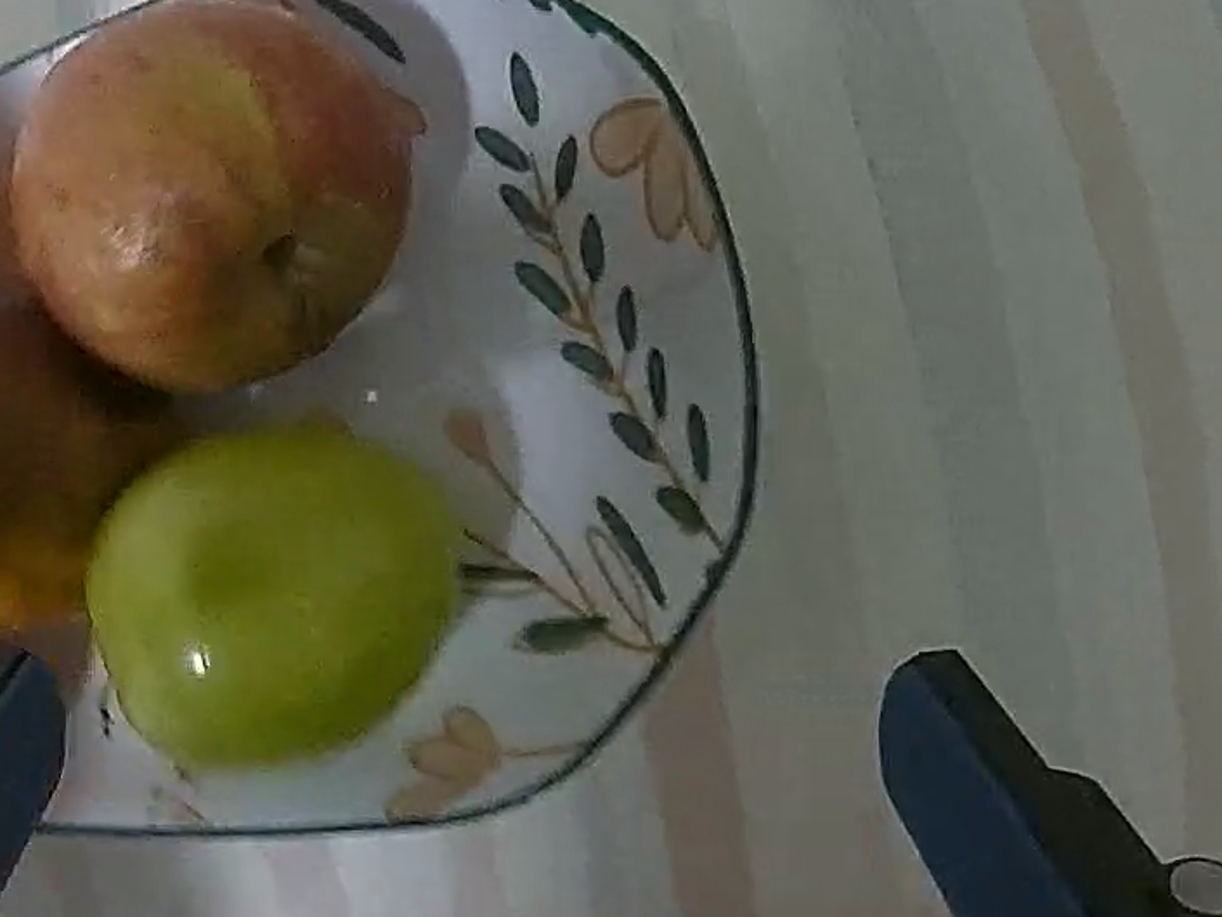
Q1. On a centred gripper, which side is a bumper pad against the red apple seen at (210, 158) least needed, right or left?
A1. right

Q2. Because of the red apple, which side of the frame is the risky lane, left or right?
A2. left

